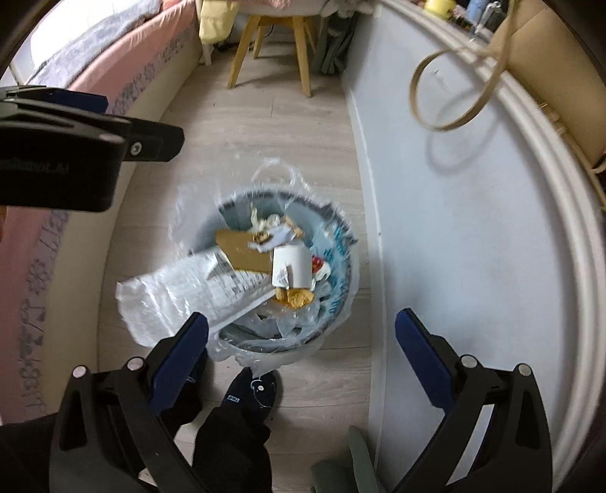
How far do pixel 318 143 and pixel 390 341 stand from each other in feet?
2.243

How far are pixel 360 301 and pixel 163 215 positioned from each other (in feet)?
2.120

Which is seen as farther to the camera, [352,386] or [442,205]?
[352,386]

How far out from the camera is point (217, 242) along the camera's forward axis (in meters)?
0.296

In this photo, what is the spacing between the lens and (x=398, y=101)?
44.5cm

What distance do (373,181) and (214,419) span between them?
0.730 metres

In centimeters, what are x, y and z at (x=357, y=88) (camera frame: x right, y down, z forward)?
(22.9, -65.3, 74.5)

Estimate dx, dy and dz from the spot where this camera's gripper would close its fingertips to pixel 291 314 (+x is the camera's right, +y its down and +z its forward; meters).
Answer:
(-0.014, 0.054, 0.188)

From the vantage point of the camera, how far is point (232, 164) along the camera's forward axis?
0.707 metres

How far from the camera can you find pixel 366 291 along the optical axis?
0.614m

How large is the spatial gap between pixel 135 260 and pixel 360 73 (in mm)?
1055

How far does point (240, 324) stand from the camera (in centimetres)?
29.2

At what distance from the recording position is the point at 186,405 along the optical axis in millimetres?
417

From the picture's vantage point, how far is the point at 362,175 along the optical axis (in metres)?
0.718

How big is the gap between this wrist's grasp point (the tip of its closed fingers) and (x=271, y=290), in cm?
19.0

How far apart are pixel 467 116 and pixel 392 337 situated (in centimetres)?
46.2

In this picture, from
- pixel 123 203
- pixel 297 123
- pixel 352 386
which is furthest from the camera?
pixel 297 123

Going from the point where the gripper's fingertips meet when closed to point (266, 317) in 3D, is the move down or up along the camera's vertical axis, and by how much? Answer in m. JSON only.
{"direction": "down", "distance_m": 0.059}

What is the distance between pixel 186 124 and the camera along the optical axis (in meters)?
0.755

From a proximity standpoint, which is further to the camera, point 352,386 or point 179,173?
point 179,173

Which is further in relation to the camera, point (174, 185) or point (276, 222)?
point (174, 185)

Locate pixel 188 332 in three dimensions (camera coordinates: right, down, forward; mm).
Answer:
(-49, 36, 88)

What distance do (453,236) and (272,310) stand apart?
297 mm

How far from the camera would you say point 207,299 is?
0.258 m

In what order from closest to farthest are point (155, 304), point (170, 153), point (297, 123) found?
point (170, 153) < point (155, 304) < point (297, 123)

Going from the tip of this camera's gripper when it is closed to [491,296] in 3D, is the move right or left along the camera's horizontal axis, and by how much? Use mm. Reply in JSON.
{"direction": "right", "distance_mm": 238}

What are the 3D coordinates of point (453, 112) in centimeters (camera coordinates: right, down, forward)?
(24.7, -22.3, 26.1)
